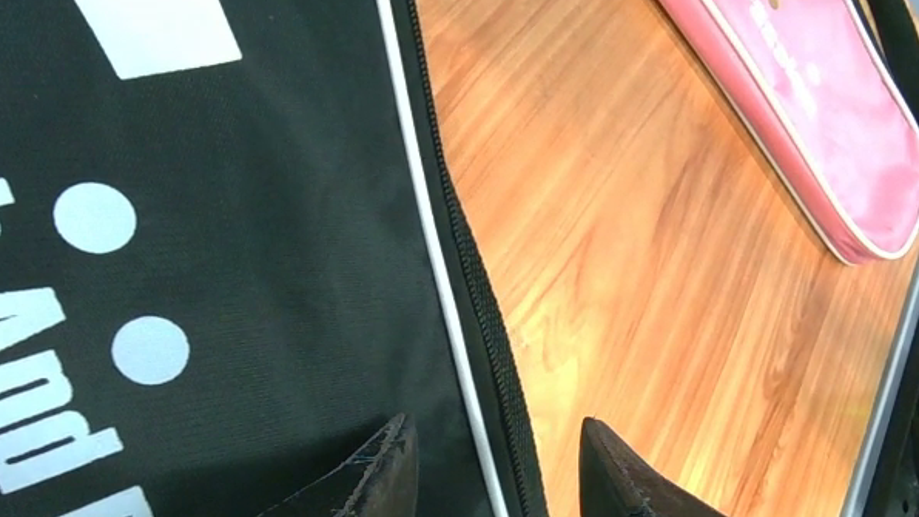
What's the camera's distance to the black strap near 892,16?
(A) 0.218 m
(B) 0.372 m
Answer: (B)
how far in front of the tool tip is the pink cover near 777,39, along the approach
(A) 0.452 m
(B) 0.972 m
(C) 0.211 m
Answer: (C)
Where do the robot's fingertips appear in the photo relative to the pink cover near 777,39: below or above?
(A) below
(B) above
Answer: (A)
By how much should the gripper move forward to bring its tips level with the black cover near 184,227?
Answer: 0.023 m.
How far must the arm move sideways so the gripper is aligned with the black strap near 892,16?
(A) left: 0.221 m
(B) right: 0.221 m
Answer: (B)
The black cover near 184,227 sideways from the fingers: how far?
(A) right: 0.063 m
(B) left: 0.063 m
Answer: (B)
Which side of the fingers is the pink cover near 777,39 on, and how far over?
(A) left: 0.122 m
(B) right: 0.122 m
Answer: (B)
